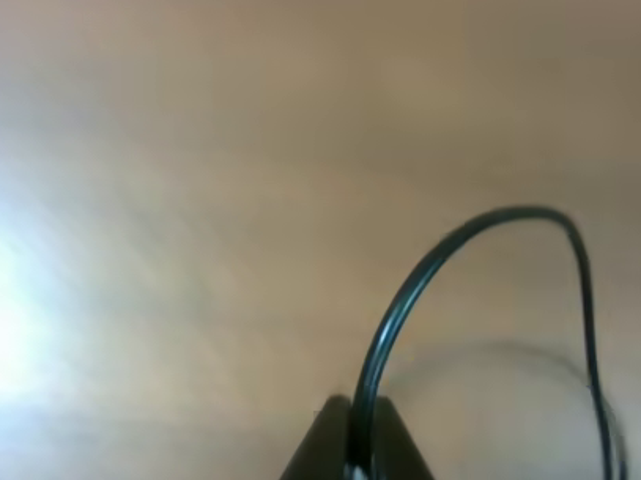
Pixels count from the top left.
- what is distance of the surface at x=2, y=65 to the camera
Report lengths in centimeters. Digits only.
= 31.4
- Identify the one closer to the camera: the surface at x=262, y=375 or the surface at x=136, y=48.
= surface at x=262, y=375
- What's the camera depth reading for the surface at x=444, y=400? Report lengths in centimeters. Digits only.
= 27.9
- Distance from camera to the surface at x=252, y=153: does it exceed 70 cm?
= No
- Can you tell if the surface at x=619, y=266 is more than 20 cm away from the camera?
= Yes
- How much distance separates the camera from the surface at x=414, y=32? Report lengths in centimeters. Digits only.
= 35.5
